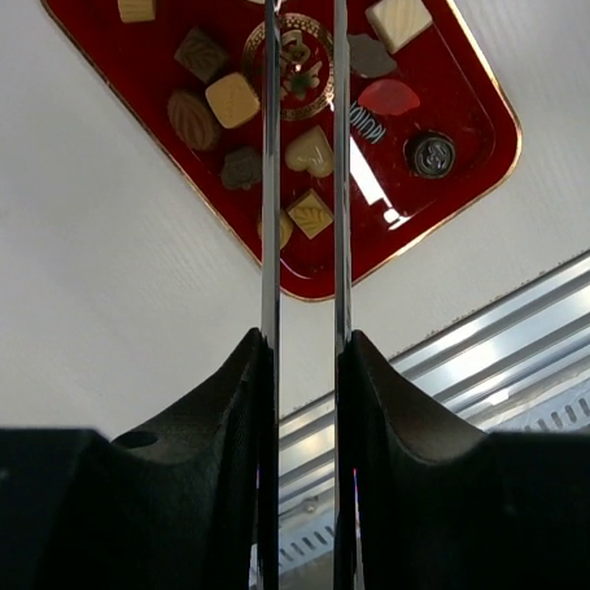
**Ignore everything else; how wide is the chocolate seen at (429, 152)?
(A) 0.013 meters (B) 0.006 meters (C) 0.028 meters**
(C)

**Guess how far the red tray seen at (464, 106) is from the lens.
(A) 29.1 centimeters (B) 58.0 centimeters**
(A)

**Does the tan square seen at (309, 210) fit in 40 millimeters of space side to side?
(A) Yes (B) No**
(A)

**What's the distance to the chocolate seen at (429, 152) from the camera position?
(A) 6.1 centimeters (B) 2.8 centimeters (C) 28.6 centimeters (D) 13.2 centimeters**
(C)

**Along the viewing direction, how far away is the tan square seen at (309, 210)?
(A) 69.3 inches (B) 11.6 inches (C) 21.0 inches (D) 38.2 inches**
(B)

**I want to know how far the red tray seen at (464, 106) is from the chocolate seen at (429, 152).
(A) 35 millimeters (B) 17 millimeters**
(A)

